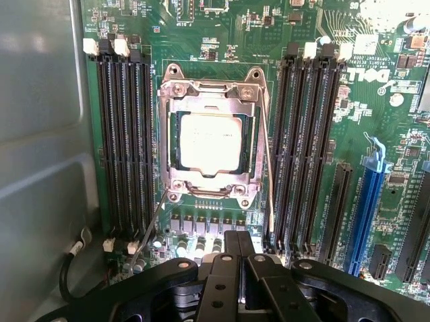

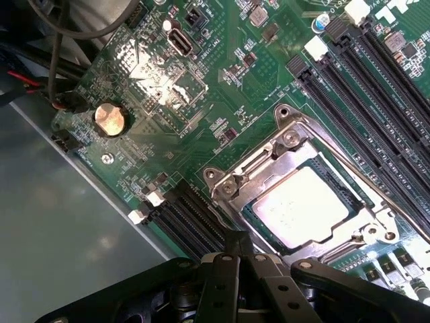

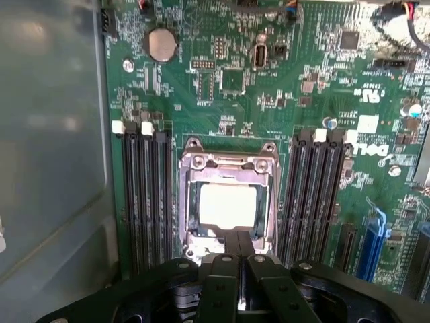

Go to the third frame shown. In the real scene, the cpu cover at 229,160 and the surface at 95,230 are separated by 11 centimeters, point to point.
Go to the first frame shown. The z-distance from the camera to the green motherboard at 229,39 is 17 centimeters.
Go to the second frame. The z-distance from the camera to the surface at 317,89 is 13 centimeters.
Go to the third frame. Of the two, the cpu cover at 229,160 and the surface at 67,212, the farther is the cpu cover at 229,160.
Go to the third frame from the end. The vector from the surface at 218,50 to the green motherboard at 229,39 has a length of 1 centimeter.
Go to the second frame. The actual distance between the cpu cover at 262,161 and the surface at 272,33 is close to 7 centimeters.
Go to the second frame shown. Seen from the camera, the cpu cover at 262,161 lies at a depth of 15 centimeters.
